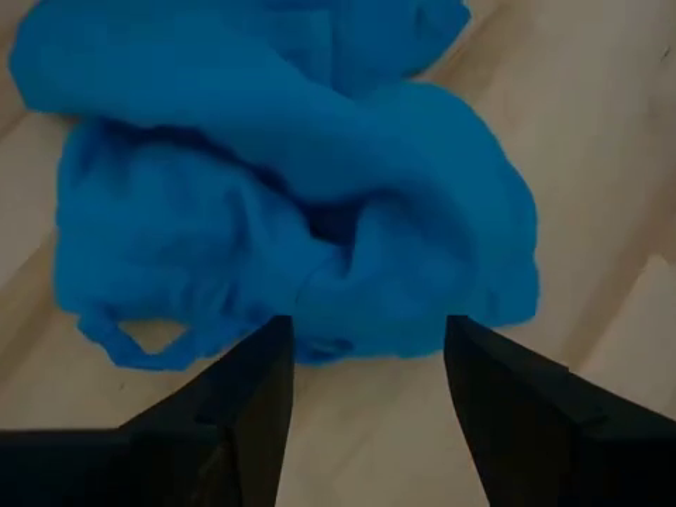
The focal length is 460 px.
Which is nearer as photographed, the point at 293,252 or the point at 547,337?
the point at 293,252

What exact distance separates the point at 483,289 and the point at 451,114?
0.07m

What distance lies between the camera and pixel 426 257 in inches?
6.79

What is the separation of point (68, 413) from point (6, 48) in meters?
0.16

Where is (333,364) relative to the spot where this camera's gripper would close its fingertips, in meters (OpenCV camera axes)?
(-0.012, 0.030, 0.095)

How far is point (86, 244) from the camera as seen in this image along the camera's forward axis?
6.75 inches

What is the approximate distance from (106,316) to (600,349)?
0.23 metres

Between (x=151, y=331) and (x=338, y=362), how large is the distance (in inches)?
3.26

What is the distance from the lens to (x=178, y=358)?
7.27 inches

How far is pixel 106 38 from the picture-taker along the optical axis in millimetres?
169

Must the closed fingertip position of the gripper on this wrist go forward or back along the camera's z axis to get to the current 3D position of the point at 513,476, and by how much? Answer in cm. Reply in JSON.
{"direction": "back", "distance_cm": 3.6}

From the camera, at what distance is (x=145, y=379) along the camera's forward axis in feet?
0.63

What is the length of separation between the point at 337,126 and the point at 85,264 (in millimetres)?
108

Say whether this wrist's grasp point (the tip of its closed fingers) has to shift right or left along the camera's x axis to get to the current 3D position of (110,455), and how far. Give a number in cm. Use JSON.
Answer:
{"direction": "left", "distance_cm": 2.7}

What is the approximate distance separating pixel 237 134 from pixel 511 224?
113 mm

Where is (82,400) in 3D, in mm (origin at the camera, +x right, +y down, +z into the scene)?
(-107, 62, 189)

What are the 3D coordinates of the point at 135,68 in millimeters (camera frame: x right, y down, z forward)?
(-74, -68, 166)

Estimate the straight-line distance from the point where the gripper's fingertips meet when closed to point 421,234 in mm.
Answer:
72

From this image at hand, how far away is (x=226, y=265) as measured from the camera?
172mm

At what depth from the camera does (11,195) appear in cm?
19.5

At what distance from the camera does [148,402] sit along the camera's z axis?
19.2cm

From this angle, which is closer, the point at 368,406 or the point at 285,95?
the point at 285,95

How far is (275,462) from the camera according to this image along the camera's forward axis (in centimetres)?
8.6

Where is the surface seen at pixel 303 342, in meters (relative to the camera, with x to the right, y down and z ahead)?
(-0.014, 0.036, 0.182)

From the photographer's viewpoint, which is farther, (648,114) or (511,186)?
(648,114)
